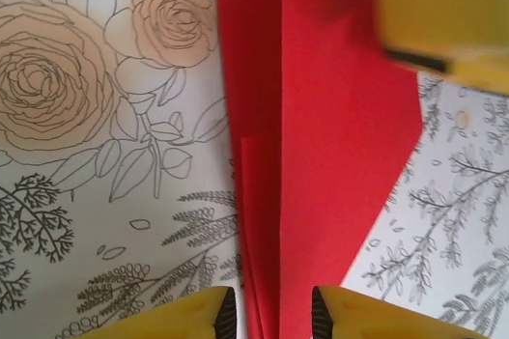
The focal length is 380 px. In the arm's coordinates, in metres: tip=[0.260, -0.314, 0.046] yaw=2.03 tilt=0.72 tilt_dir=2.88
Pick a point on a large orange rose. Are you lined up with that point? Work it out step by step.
Large orange rose: at (37, 87)
Going straight down, the gripper lands at: (227, 279)
Offset right in the image ≈ -0.053 m
Offset up in the image ≈ 0.055 m
Image right, in the arm's axes = (cos(yaw), sin(yaw)) = (cos(2.03), sin(2.03)) = (-0.443, 0.896)
Image up, in the arm's axes = (-sin(yaw), cos(yaw)) = (-0.896, -0.443)
Move = offset right × image right + offset up × image up = -0.053 × (-0.443, 0.896) + 0.055 × (-0.896, -0.443) = (-0.026, -0.072) m
Goal = tip + move = (0.260, -0.314) + (-0.026, -0.072) = (0.234, -0.386) m
Distance to move = √((-0.026)² + (-0.072)²) = 0.077 m
Lined up (within 0.02 m)? 0.077 ≥ 0.02, so no
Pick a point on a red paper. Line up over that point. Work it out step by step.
Red paper: at (353, 126)
Going straight down, the gripper lands at: (227, 279)
Offset right in the image ≈ 0.050 m
Offset up in the image ≈ 0.052 m
Image right, in the arm's axes = (cos(yaw), sin(yaw)) = (cos(2.03), sin(2.03)) = (-0.443, 0.896)
Image up, in the arm's axes = (-sin(yaw), cos(yaw)) = (-0.896, -0.443)
Move = offset right × image right + offset up × image up = 0.050 × (-0.443, 0.896) + 0.052 × (-0.896, -0.443) = (-0.069, 0.022) m
Goal = tip + move = (0.260, -0.314) + (-0.069, 0.022) = (0.191, -0.292) m
Distance to move = √((-0.069)² + 0.022²) = 0.072 m
Lined up before the move (within 0.02 m)? 0.072 ≥ 0.02, so no
